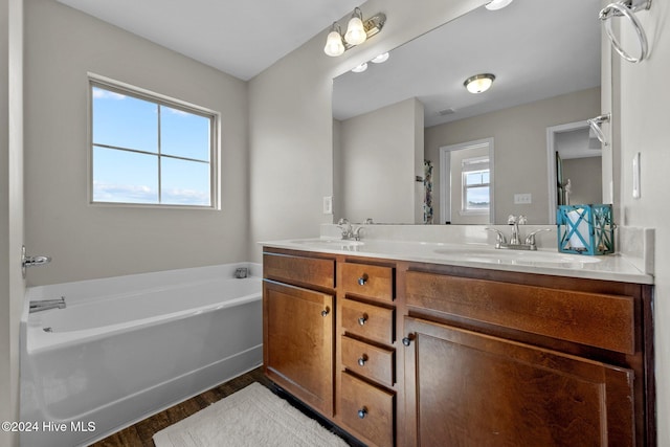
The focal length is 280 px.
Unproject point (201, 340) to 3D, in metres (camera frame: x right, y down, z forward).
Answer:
(-0.82, 0.72, 1.73)

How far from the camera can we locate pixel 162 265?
230 centimetres

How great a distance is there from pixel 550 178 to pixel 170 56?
2810 mm

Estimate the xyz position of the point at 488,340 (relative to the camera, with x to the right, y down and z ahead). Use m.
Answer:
(0.45, 0.34, 0.82)

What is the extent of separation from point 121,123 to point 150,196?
0.59 metres

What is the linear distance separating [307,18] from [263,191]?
1.42 metres

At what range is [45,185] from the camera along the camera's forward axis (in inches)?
70.1

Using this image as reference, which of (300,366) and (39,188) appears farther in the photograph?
(39,188)

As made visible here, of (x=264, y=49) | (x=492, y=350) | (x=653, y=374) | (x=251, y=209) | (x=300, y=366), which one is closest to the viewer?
(x=653, y=374)

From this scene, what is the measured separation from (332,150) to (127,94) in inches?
66.0

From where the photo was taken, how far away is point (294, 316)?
4.87 ft

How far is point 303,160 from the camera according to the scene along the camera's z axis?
2.28m

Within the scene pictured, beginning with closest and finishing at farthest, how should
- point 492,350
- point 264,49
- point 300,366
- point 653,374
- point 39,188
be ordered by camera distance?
point 653,374 → point 492,350 → point 300,366 → point 39,188 → point 264,49

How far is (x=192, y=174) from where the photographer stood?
2594 millimetres

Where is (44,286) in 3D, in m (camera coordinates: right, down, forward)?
(-1.84, 0.40, 1.78)

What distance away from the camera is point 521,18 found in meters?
1.24

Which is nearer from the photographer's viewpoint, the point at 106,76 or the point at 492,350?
the point at 492,350

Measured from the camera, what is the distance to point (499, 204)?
4.37ft

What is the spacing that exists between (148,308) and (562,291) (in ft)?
8.28

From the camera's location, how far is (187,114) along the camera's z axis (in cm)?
255

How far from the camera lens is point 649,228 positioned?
63 centimetres

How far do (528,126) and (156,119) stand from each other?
2.66 meters

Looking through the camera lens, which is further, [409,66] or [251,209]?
[251,209]
